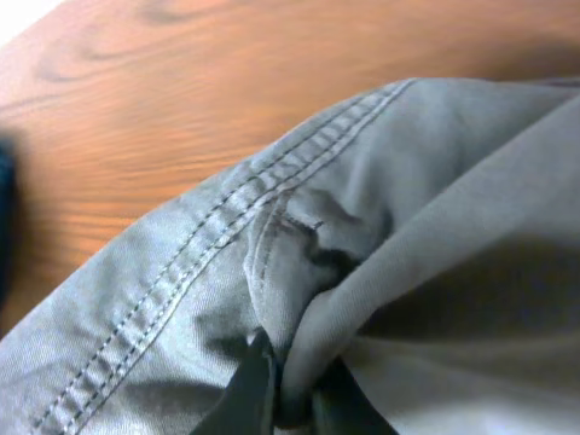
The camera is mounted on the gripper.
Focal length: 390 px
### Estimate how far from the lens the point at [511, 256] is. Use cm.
15.7

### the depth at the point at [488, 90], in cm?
17.0

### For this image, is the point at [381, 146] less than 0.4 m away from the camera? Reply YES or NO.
YES

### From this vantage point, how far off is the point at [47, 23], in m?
0.470

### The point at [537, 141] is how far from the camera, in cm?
15.3

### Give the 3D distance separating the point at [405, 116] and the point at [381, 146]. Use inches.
0.7

